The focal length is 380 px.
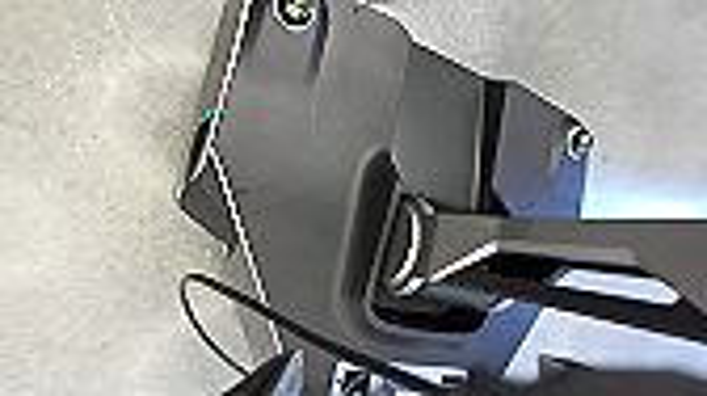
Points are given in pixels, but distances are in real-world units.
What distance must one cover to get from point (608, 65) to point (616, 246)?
1128 mm

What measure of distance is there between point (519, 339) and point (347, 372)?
32.2 centimetres

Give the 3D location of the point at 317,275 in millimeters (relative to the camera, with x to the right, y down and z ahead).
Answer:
(-44, 95, 467)

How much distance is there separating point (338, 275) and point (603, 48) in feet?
3.78

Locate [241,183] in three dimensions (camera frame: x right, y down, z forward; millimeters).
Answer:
(-128, -17, 439)

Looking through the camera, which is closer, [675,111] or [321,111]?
[321,111]

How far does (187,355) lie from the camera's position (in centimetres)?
75.2

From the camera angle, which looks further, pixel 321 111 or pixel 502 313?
pixel 502 313

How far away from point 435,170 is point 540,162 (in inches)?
8.32

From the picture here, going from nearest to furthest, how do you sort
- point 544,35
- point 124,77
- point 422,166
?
1. point 422,166
2. point 124,77
3. point 544,35

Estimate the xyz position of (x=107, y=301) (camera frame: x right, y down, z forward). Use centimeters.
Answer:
(-44.7, 18.7, 69.3)

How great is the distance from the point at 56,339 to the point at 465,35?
1061 millimetres

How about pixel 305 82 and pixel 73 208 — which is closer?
pixel 305 82

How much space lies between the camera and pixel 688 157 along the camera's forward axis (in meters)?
1.39

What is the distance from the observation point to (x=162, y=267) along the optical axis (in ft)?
2.36

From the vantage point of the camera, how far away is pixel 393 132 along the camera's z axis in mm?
526

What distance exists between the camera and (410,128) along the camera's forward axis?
58.3 cm

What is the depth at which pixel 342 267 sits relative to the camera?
480mm

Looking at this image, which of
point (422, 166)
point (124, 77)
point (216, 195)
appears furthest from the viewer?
point (124, 77)

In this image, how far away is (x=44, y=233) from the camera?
2.140 feet

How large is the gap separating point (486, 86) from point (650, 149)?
39.22 inches

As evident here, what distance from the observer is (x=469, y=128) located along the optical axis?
2.114 ft

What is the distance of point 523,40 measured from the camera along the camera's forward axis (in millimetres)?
1013
